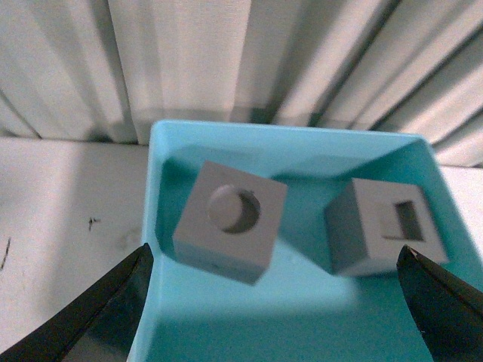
| fingers to the square-recess cube at 385,227 forward along the approach axis (centimeters) | 17.5 |
| the round-recess cube at 232,220 depth along approach from the gripper tips (centimeters) | 15.5 |
| left or right from the jaws to the round-recess cube at 232,220 | left |
| left or right from the jaws to the square-recess cube at 385,227 | right |
